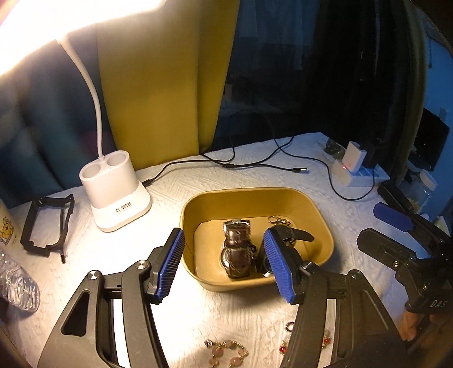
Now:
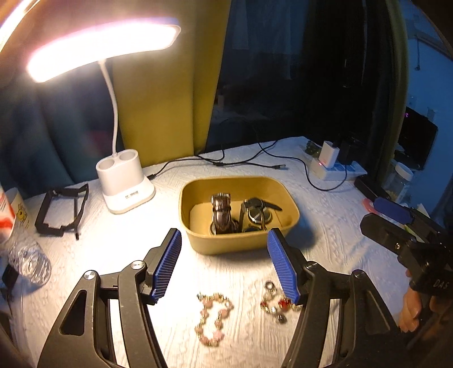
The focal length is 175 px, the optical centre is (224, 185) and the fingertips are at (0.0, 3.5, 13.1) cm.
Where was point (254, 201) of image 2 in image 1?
[281, 230]
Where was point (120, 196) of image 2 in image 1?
[109, 208]
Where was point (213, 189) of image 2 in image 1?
[223, 204]
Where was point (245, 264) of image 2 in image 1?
[263, 302]
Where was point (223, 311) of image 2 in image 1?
[236, 360]
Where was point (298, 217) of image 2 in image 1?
[332, 247]
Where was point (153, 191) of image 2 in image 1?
[148, 203]
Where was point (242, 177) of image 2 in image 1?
[260, 188]
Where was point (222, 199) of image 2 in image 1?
[239, 229]
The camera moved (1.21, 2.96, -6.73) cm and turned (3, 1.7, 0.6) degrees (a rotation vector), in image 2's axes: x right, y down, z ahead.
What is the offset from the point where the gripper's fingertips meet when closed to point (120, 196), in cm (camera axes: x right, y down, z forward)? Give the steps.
Match in image 1: (109, 208)
Lens distortion: too large to triangulate
Estimated depth ≈ 29.0 cm
Right of the camera ≈ -19.9 cm
Down from the camera ≈ 2.1 cm
Offset = (right, down, depth) - fingertips = (-19.9, 2.1, 29.0) - (0.0, 3.5, 13.1) = (-19.9, -1.4, 15.9) cm
Between the fingers? no
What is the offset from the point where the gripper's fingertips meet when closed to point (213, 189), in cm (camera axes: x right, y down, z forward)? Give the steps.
Match in image 1: (223, 204)
Lens distortion: small
Corrected for the turn = (223, 204) rotated by (-3, -1.7, -0.6) degrees = (218, 213)
Shift in y = 213 - 189 = 24 px
Pixels from centre = 213 - 185 = 28 px
Depth = (focal length × move down - pixels from centre × move ahead) / shift = (175 × 2.96 - 28 × (-6.73)) / 24 = (518 - (-188.44)) / 24 = 706.44 / 24 = 29.4 cm
Right of the camera ≈ -2.0 cm
Down from the camera ≈ 0.8 cm
Offset = (right, down, depth) - fingertips = (-2.0, 0.8, 29.4) - (0.0, 3.5, 13.1) = (-2.0, -2.7, 16.3) cm
Between the fingers? no
